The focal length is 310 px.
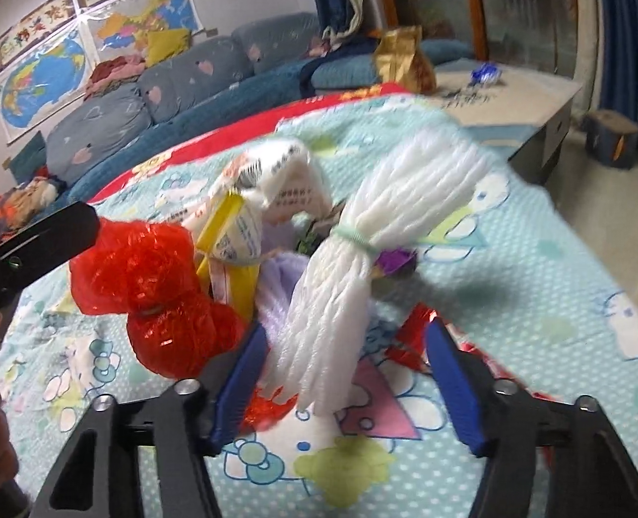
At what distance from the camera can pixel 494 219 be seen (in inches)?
7.99

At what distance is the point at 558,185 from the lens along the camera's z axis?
3.298ft

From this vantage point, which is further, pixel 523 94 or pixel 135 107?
pixel 135 107

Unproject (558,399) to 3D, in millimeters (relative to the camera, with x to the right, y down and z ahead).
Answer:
(119, 72, 106)

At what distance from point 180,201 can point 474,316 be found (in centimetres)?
36.2

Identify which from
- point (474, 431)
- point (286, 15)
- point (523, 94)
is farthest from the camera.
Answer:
point (286, 15)

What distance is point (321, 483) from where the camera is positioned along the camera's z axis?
4.63 inches

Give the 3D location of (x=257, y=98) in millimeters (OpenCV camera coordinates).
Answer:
(-426, -1069, 1821)

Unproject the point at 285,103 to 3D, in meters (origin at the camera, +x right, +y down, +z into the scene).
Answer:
(-0.249, -1.068, 1.907)

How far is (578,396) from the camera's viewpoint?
0.102 m

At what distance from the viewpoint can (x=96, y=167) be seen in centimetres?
156.8

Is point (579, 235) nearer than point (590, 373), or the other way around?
point (590, 373)

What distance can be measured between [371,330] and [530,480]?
13.4 centimetres

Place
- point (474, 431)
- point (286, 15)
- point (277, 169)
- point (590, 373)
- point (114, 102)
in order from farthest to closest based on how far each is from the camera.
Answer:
point (286, 15) > point (114, 102) > point (277, 169) > point (590, 373) > point (474, 431)

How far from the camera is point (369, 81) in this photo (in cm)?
145.9

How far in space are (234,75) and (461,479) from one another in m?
2.805

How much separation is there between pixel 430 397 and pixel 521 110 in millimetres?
921

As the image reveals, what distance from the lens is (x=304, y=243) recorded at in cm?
21.1

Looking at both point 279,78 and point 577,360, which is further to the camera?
point 279,78

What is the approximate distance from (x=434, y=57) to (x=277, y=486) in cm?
196.3

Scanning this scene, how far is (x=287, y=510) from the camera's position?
110 mm

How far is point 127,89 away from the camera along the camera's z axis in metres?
1.829

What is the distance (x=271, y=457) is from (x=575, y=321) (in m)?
0.187
